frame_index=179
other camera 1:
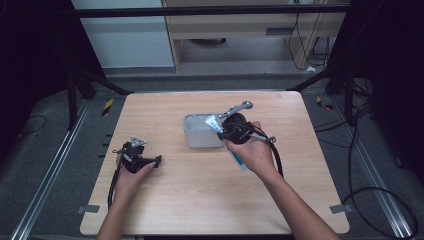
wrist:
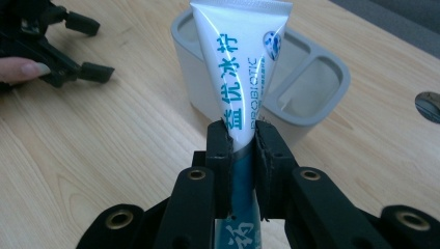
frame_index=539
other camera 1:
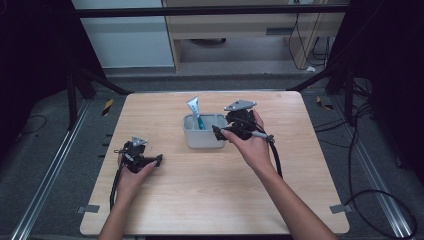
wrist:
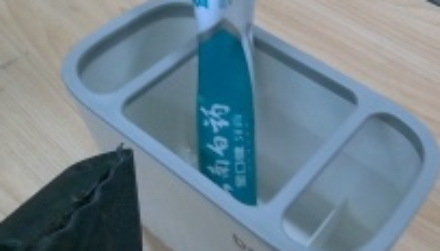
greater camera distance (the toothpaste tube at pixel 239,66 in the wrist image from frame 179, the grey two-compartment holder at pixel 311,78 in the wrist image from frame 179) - The grey two-compartment holder.
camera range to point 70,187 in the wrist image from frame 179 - 24 cm.
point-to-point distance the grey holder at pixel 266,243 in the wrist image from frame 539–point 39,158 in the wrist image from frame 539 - 21 cm.
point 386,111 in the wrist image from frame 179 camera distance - 29 cm.
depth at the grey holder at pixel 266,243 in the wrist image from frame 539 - 15 cm.
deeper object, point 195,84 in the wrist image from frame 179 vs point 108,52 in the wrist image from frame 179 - Point 108,52 in the wrist image from frame 179.
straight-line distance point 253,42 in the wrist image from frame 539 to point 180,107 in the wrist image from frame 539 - 4 cm.
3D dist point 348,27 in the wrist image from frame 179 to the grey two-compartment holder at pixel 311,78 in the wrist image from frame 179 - 23 cm.
